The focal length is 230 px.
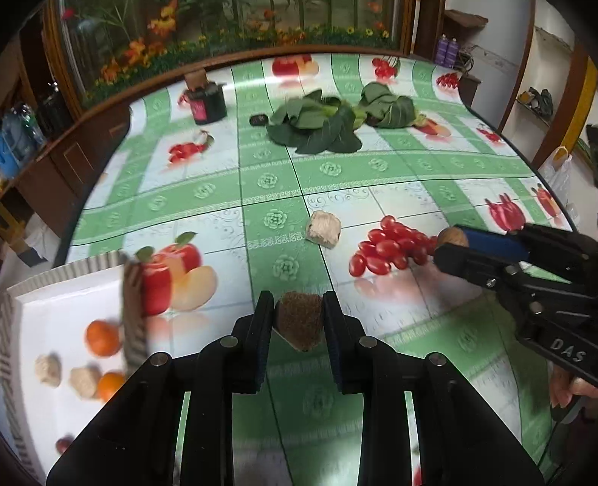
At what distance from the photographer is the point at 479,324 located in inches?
5.67

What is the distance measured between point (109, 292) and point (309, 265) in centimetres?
18.3

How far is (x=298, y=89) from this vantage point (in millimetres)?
375

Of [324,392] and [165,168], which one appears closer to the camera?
[324,392]

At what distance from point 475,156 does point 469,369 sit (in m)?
0.32

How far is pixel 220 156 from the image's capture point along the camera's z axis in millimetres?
265

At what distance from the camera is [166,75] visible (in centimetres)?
71.8

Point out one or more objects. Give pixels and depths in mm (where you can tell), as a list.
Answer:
- white tray [54,299]
- brown cube [299,322]: 107 mm
- dark jar [207,104]: 292 mm
- pale cube [323,233]: 171 mm
- bench [337,193]: 222 mm

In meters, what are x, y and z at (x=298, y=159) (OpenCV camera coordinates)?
(-0.001, -0.096, 0.255)

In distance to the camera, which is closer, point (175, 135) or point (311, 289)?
point (311, 289)

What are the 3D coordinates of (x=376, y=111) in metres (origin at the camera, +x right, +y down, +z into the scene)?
(0.113, -0.193, 0.288)

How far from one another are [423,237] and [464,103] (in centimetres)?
52.0

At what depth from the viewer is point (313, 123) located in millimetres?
257

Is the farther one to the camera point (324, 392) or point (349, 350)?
point (324, 392)

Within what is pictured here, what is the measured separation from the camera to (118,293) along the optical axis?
0.515 ft

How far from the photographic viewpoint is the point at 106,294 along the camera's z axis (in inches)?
6.06

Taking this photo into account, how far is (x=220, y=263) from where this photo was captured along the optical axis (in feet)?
0.59

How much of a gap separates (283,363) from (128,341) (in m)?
0.11
